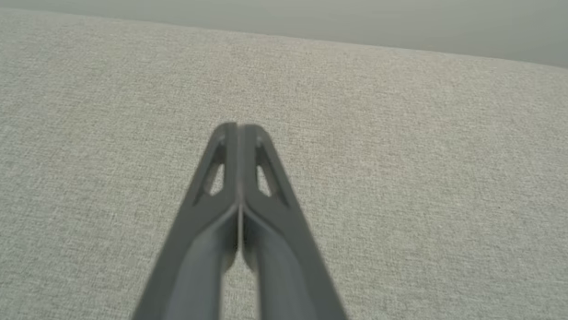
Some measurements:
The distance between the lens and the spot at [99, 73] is 349 mm.
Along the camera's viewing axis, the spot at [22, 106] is 308 mm out.
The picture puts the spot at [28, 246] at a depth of 234 mm.
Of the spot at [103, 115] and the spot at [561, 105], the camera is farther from the spot at [561, 105].
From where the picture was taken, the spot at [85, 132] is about 297 mm away.
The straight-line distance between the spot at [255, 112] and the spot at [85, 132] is 124 mm.
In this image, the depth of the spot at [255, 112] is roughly 339 mm.
